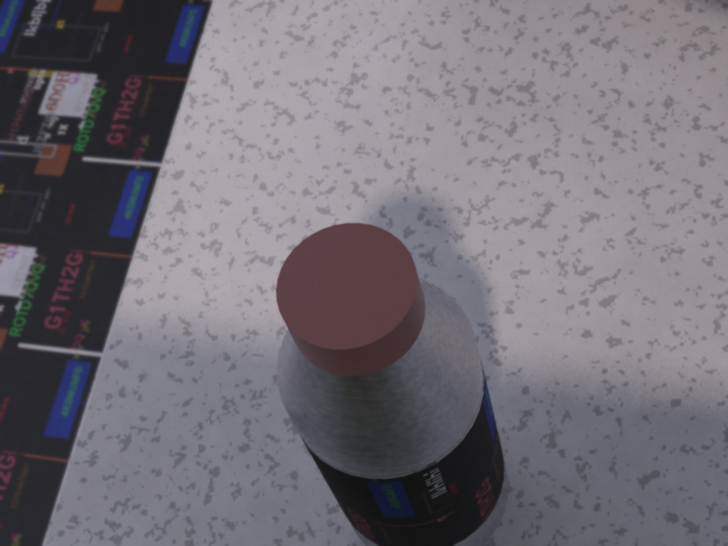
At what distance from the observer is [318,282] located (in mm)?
286

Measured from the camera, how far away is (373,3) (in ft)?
1.58

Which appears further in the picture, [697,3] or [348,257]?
[697,3]

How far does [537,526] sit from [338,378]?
114 millimetres

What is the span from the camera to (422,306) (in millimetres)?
290

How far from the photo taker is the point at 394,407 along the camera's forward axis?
298 mm

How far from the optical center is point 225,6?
19.45 inches

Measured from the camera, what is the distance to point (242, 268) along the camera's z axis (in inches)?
17.29

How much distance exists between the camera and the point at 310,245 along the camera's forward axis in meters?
0.29

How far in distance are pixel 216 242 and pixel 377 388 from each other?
0.16 meters

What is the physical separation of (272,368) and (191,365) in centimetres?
2.6

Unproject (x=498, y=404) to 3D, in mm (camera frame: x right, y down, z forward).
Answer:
(39, 39, 401)

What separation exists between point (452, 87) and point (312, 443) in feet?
0.60

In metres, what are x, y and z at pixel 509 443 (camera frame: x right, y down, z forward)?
(0.042, 0.049, 0.395)

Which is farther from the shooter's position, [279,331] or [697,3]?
[697,3]

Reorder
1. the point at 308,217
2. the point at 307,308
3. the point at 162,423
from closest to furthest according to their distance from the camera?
1. the point at 307,308
2. the point at 162,423
3. the point at 308,217

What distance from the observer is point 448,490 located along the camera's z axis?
1.100 feet
